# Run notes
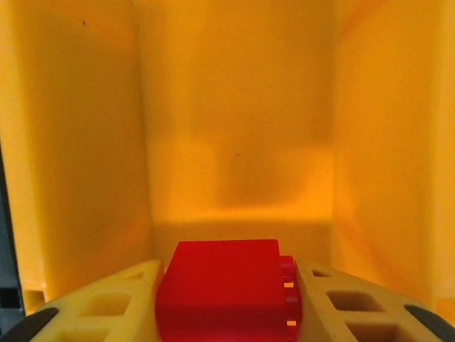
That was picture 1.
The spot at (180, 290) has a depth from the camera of 2.8 inches.
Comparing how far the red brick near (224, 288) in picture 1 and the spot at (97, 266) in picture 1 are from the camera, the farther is the spot at (97, 266) in picture 1.
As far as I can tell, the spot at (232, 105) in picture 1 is 5.2 inches from the camera.
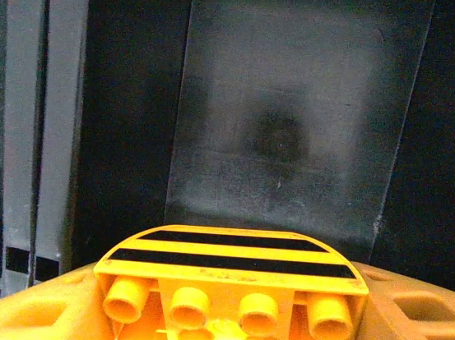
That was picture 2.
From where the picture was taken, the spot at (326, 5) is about 5.1 inches away.
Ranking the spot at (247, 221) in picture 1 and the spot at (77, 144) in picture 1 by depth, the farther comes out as the spot at (247, 221) in picture 1.
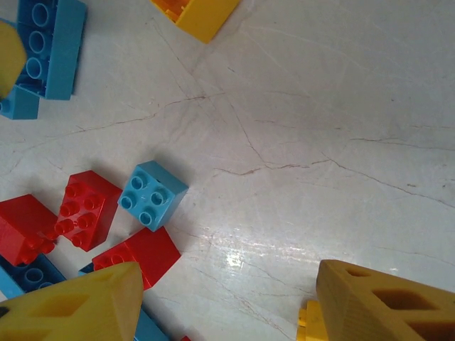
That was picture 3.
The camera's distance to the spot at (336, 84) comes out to 5.8 inches.
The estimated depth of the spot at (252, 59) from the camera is 6.2 inches.
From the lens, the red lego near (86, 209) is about 7.3 inches away.
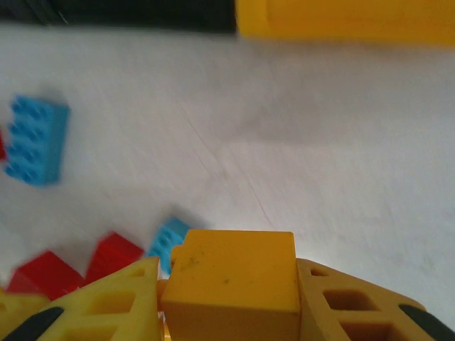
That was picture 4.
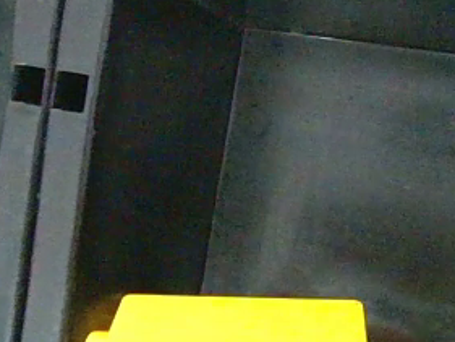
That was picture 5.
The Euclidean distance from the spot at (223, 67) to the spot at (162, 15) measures 1.7 inches.
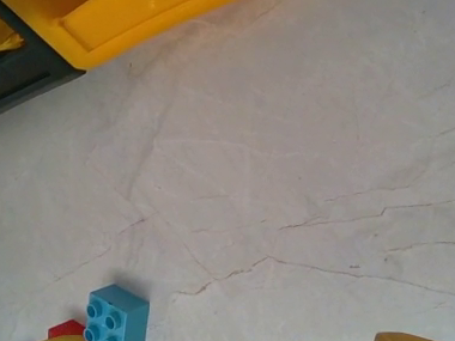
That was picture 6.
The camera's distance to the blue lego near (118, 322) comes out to 10.2 inches.
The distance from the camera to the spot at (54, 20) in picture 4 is 6.5 inches.
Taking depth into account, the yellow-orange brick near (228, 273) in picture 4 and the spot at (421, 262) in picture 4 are 6.3 inches apart.
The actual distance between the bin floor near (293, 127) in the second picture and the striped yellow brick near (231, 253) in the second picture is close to 3.1 inches.
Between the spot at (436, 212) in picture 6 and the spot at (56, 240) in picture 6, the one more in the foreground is the spot at (436, 212) in picture 6.
